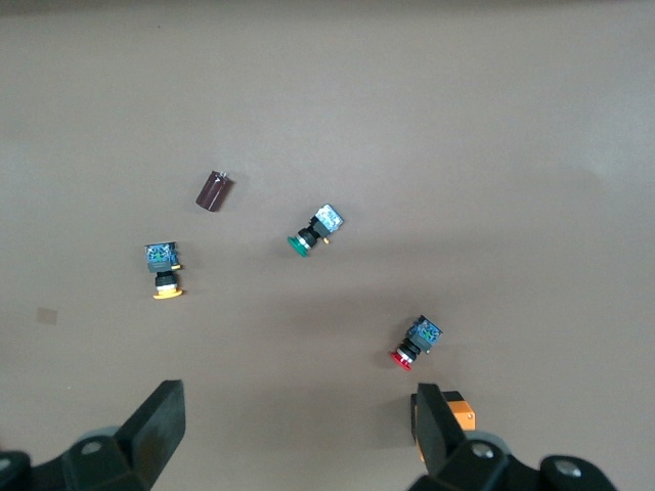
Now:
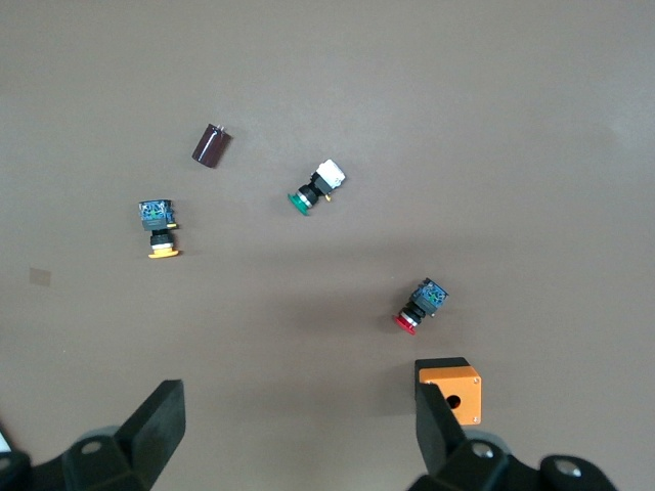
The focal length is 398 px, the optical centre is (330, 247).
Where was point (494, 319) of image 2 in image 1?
[487, 354]
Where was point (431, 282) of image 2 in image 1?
[426, 320]
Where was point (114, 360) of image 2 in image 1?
[117, 396]
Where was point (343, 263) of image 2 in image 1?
[341, 301]
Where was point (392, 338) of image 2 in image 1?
[388, 373]
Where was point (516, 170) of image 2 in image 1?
[505, 212]
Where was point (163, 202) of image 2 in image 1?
[167, 244]
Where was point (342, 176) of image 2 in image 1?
[339, 220]
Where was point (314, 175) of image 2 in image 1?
[313, 219]
